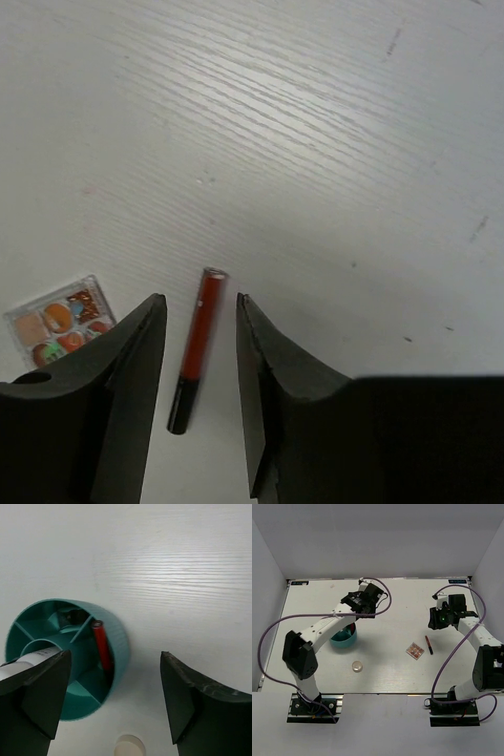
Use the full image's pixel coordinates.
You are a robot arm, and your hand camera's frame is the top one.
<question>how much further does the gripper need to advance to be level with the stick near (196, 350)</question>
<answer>For the fingertips to be even with the stick near (196, 350), the arm must advance 1.1in.</answer>
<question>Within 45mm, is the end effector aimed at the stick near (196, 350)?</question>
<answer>No.</answer>
